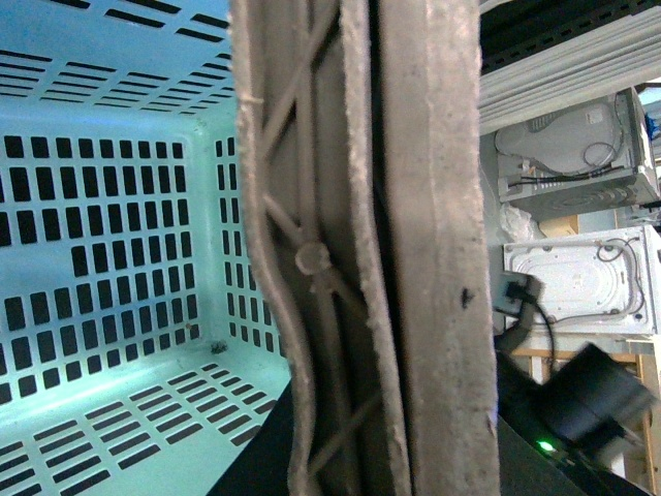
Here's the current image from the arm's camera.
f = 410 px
the point at x=131, y=368 range from camera:
12.3 in
the point at x=599, y=439 → the point at x=119, y=157 length:
15.3 in
the point at x=142, y=351 depth estimate:
12.6 in
